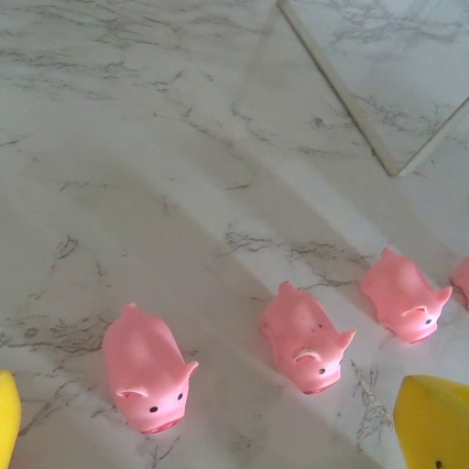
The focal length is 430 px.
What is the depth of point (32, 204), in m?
0.213
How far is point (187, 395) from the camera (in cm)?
18.6
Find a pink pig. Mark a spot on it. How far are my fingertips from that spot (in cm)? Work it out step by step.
Where the fingertips would meet: at (207, 396), depth ≈ 9.5 cm
Pink pig: at (150, 373), depth ≈ 16.0 cm
Forward = object depth - fingertip depth = 16.0 - 9.5 = 6.5 cm
Right of the fingertips ≈ -2.1 cm
Down from the fingertips ≈ 1.2 cm
Total distance = sqrt(forward^2 + right^2 + down^2) = sqrt(6.5^2 + (-2.1)^2 + 1.2^2) = 6.9 cm
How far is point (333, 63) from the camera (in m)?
0.350
